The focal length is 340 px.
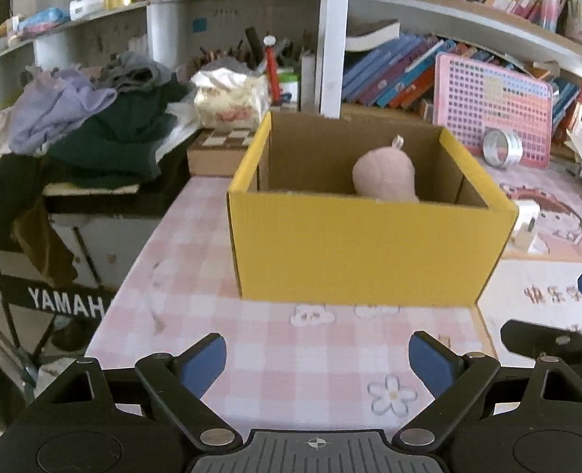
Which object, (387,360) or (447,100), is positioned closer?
(387,360)

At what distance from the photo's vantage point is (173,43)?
0.760 metres

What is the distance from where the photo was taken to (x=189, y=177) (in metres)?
0.538

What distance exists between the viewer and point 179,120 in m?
0.568

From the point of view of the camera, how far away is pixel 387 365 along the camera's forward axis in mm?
265

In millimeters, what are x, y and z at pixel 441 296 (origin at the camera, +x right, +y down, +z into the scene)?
(146, 57, 305)

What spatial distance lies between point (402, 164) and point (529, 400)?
0.368 metres

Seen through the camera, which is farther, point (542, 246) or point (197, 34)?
point (197, 34)

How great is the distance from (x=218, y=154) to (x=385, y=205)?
0.327 m

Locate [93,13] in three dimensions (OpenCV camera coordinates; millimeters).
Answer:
(-504, -559, 609)

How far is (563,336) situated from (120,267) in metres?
1.241

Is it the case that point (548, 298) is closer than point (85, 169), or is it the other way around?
point (548, 298)

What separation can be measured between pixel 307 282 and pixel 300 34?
78.5 centimetres

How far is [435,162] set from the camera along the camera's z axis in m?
0.431

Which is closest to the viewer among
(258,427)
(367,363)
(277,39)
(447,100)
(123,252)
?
(258,427)

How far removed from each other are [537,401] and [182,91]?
70.2 cm

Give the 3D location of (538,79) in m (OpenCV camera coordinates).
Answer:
(0.577, -0.389, 0.588)

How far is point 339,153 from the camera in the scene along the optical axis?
0.446 metres

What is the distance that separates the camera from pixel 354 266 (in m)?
0.287

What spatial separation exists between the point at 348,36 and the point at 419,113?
0.799 ft

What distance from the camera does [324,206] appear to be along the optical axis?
25.2cm

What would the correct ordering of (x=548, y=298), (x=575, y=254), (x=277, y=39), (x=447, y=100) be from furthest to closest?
(x=277, y=39)
(x=447, y=100)
(x=575, y=254)
(x=548, y=298)

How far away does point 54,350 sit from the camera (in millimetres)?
1037
